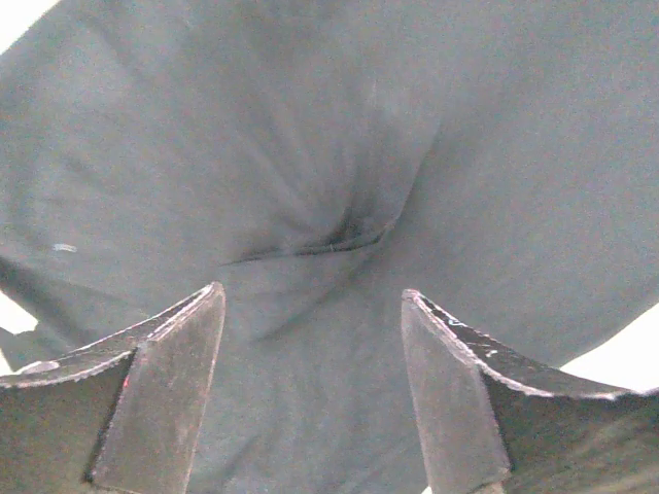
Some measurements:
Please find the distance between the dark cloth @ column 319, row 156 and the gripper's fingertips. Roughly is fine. Estimated at 5 in.
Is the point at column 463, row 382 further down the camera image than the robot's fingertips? Yes.
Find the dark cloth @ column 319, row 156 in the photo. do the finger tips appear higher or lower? In the photo, the finger tips appear lower than the dark cloth @ column 319, row 156.
